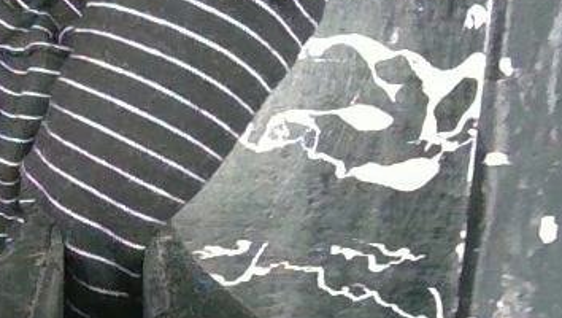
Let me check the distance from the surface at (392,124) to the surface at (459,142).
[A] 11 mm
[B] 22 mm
B
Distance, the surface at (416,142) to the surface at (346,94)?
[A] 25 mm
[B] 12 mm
A
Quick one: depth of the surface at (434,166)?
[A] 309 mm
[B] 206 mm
B
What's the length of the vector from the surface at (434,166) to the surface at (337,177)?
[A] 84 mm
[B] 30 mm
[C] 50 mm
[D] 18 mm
B
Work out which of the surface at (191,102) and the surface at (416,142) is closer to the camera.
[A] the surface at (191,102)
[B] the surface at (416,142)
A
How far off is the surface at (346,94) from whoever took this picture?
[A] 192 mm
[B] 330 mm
A
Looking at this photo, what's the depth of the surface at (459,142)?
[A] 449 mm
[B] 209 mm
B
